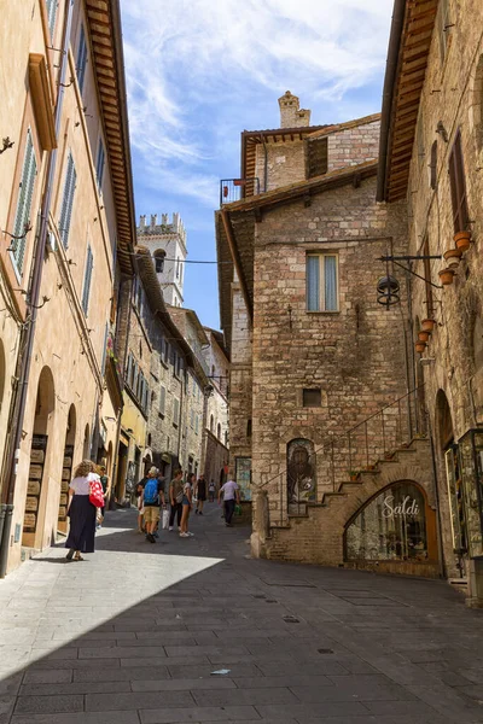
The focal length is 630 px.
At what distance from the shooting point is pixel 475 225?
25.0 ft

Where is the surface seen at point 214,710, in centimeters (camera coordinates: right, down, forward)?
(-15, 195, 353)

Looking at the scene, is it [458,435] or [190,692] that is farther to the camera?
[458,435]

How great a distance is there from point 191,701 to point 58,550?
754 cm

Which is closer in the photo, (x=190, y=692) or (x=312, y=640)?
(x=190, y=692)

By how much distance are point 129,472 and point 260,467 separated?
48.3 feet

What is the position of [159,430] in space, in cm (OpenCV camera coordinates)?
(-450, 376, 3478)

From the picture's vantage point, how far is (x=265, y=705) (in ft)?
12.0

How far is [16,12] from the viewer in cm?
662

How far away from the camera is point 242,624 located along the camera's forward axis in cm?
585

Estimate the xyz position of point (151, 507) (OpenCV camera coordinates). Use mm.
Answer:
(-1793, 2901, 12570)

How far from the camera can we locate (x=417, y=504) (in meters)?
11.5

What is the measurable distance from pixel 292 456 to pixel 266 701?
1014cm

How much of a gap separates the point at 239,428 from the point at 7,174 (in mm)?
18038

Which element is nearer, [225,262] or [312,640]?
[312,640]

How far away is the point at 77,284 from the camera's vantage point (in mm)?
12078

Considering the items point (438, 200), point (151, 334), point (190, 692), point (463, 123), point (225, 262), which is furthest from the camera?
point (151, 334)

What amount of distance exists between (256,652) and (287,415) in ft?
30.2

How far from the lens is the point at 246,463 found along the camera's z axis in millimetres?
22906

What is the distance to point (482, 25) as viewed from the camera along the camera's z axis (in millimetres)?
7305

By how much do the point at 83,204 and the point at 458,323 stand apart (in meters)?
7.45

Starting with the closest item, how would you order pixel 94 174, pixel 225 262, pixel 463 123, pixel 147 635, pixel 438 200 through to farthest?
pixel 147 635
pixel 463 123
pixel 438 200
pixel 94 174
pixel 225 262

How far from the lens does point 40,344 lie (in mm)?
8953
